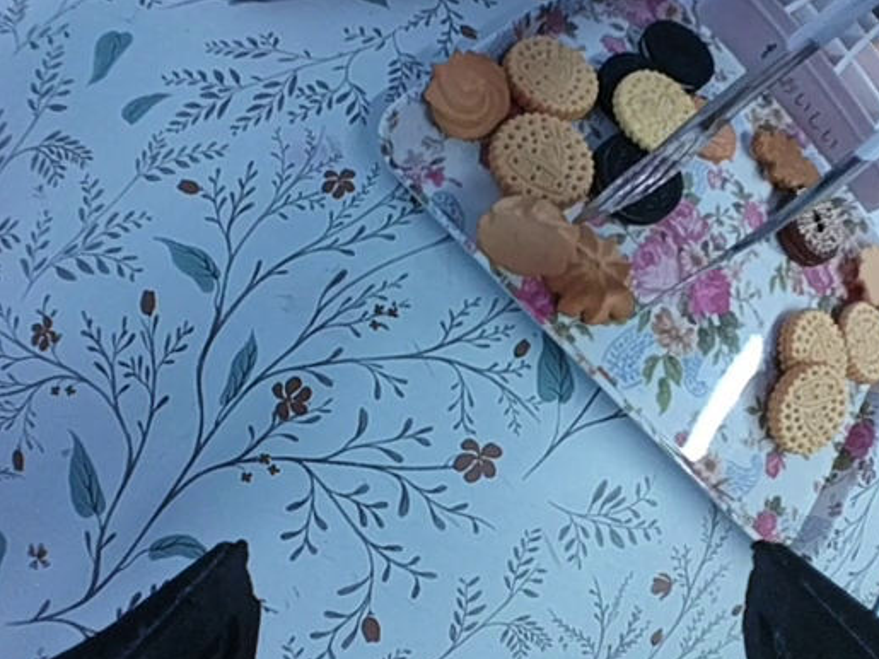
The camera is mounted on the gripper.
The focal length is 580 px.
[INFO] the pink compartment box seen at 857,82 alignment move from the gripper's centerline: 22.6 centimetres right, then 7.4 centimetres up
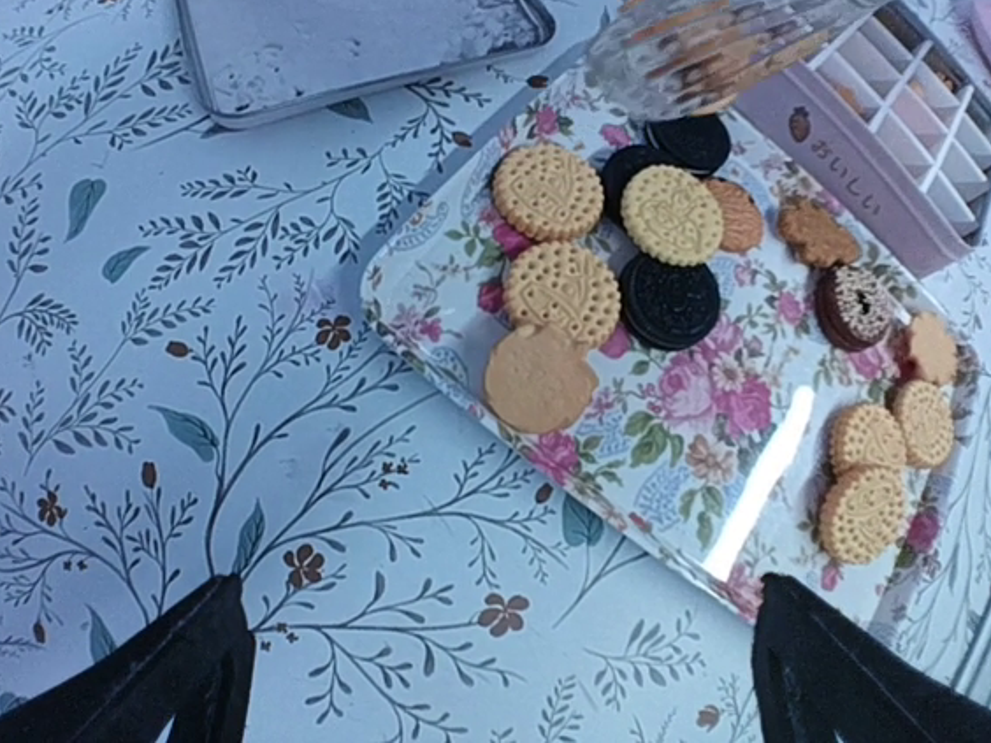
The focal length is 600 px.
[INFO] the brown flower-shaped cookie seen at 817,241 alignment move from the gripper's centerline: 16.2 centimetres right, then 0.2 centimetres up
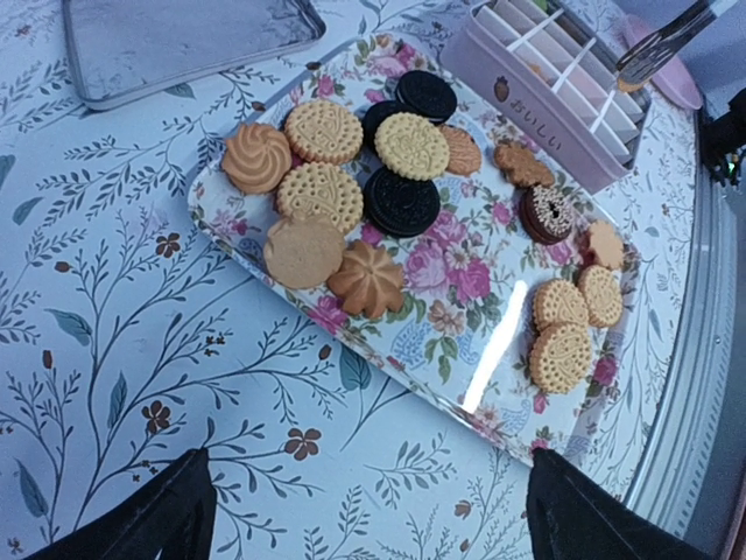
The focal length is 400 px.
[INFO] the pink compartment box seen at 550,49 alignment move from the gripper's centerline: 16.1 centimetres right, then 14.4 centimetres up
